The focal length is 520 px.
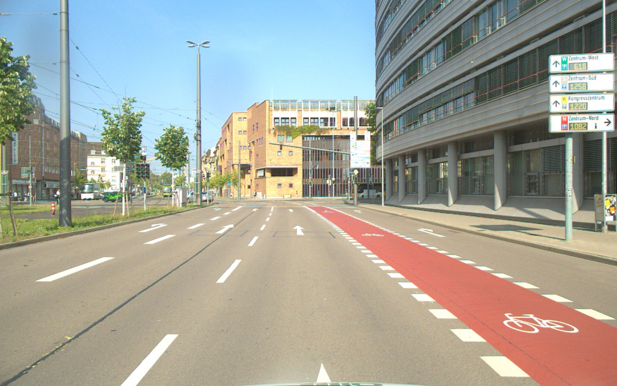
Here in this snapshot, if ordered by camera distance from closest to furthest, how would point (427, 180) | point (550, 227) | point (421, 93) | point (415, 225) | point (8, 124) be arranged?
1. point (8, 124)
2. point (550, 227)
3. point (415, 225)
4. point (421, 93)
5. point (427, 180)

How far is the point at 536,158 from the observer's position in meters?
25.2

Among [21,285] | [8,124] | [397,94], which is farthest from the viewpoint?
[397,94]

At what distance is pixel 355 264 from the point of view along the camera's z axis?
11.1 metres

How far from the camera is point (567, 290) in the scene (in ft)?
26.7

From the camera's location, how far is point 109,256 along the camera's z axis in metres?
11.6

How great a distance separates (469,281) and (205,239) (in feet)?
31.2

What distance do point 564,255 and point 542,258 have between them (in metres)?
1.01

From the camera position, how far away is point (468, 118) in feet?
95.6

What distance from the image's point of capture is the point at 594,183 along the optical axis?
21.0m

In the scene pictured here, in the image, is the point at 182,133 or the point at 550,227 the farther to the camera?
the point at 182,133

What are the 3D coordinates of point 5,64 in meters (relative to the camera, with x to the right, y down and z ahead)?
(-8.47, -3.29, 14.26)

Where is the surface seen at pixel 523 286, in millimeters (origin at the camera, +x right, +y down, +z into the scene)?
(3429, 1496, 8473)

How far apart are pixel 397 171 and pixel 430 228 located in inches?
1083

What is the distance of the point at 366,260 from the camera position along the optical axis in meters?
11.6

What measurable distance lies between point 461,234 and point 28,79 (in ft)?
50.0

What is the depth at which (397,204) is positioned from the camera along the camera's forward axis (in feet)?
148

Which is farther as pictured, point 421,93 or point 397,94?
point 397,94

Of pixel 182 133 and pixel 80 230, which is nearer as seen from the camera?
pixel 80 230

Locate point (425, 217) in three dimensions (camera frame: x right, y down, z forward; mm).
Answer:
(6322, 1480, 29394)

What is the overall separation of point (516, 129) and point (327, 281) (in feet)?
68.6

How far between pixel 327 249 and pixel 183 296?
266 inches

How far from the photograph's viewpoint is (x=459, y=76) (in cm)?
3059
